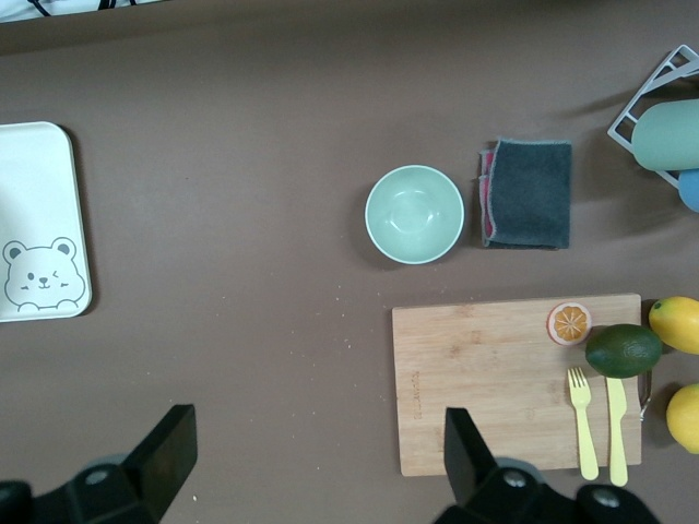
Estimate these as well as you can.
### How far vertically does the green bowl at (413, 213) sit from the gripper's forward line, in the gripper's own frame, in cm? Round it. Use a full sentence.
On the wrist cam picture, the green bowl at (413, 213) is away from where the fingers aim, vertically, by 8 cm up.

### Is the green bowl at (413, 213) right of the gripper or left of it? Use a full sentence.
To center on the green bowl at (413, 213), the arm must translate right.

### remaining fingertip advance to the green bowl at (413, 213), in cm? Round it. Use a full sentence.
The approach-axis offset between the TCP and the green bowl at (413, 213) is 40 cm.

